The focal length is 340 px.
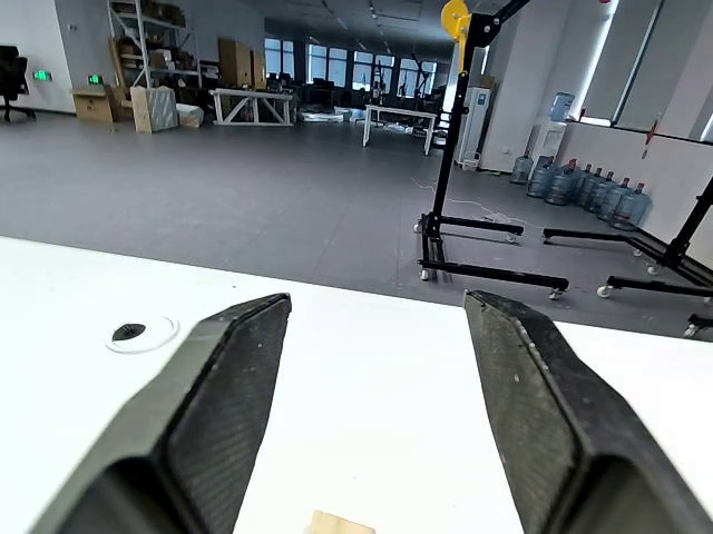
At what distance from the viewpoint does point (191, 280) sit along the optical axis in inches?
13.76

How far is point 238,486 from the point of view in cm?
7.0

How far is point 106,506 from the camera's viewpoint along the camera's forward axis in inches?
1.84

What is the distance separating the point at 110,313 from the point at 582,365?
35.8 cm

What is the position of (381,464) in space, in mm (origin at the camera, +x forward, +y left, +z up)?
(212, -7, -114)

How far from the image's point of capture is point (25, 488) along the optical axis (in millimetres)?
179

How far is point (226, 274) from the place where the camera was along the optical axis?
1.197 feet

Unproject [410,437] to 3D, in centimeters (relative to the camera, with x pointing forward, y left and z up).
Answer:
(22.9, -2.7, -10.5)

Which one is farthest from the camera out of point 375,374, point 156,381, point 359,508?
point 375,374

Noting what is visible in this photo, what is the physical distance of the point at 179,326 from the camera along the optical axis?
0.294m

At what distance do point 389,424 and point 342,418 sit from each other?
0.033 m

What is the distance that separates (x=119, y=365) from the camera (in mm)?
255

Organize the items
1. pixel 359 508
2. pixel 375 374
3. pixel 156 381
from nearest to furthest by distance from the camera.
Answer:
pixel 156 381, pixel 359 508, pixel 375 374

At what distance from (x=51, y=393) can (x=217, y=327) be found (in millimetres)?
254

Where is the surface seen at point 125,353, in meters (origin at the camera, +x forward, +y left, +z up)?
(0.264, 0.191, -0.055)

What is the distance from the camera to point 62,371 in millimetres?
245

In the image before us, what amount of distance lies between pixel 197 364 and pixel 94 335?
0.956 feet

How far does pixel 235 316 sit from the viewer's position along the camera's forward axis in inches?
2.94

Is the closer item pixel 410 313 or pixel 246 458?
pixel 246 458

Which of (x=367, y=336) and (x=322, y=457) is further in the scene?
(x=367, y=336)

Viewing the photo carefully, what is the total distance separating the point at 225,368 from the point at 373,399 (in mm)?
202

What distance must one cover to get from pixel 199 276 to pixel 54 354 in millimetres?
133

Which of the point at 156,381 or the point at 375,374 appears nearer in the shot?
the point at 156,381
